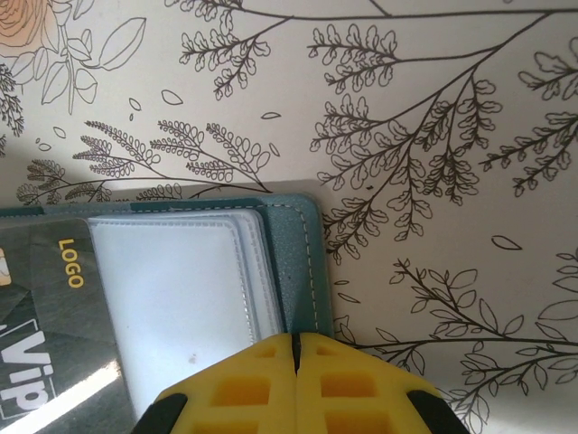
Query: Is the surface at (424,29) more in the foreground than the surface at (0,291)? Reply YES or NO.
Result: YES
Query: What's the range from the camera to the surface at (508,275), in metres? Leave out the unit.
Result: 0.074
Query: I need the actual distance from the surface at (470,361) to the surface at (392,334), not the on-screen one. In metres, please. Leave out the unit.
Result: 0.018
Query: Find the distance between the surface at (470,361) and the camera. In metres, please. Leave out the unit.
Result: 0.082
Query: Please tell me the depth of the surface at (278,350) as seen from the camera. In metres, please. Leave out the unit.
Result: 0.081
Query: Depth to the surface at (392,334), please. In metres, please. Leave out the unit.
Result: 0.088
